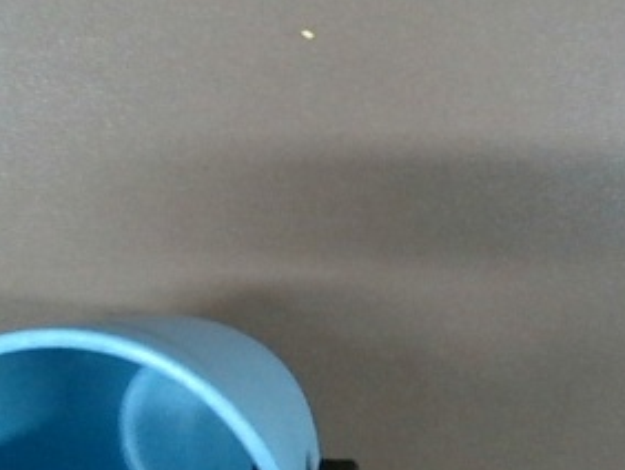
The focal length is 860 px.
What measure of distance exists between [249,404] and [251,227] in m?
0.099

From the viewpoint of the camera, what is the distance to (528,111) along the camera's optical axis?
0.244 m

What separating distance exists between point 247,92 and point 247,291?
5.4 cm

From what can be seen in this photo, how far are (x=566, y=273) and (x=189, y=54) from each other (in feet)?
0.409

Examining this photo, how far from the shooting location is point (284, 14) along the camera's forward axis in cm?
23.2

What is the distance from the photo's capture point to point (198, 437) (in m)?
0.222

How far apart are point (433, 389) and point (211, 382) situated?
0.127m

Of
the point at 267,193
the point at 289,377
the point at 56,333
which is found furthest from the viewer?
the point at 267,193

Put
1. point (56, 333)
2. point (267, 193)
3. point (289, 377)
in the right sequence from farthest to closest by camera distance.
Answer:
point (267, 193) > point (289, 377) > point (56, 333)

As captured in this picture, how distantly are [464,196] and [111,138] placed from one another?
98 mm

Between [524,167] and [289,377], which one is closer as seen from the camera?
[289,377]

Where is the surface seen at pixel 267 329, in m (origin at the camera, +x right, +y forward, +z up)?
(-0.012, 0.240, -0.026)

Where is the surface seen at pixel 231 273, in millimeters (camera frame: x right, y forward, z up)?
(-22, 237, -11)

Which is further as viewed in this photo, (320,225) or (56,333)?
(320,225)

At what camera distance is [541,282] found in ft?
0.818

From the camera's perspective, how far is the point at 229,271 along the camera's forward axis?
23.7 centimetres

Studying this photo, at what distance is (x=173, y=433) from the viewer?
22.1 cm

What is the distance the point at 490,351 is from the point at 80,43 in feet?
0.467

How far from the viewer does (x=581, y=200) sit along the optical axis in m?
0.248

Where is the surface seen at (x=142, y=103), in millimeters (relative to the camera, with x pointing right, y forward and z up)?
(-45, 230, 35)

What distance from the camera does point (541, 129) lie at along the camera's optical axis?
244 mm

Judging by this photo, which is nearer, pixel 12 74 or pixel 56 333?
pixel 56 333

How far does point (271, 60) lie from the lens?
23.3 centimetres
